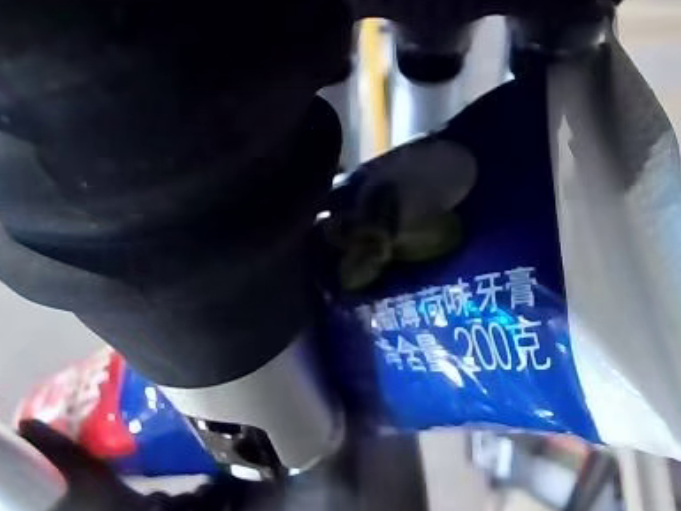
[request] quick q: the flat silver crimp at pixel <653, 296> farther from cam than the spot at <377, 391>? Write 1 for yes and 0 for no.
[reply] 0
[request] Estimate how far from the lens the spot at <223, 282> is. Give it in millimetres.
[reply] It's about 70mm away.
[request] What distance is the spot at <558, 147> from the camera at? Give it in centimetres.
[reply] 9cm from the camera.
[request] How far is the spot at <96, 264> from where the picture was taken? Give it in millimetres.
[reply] It's about 68mm away.
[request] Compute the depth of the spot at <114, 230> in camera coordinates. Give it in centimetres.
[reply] Around 6cm.
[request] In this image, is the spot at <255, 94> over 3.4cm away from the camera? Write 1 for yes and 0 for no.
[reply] 1
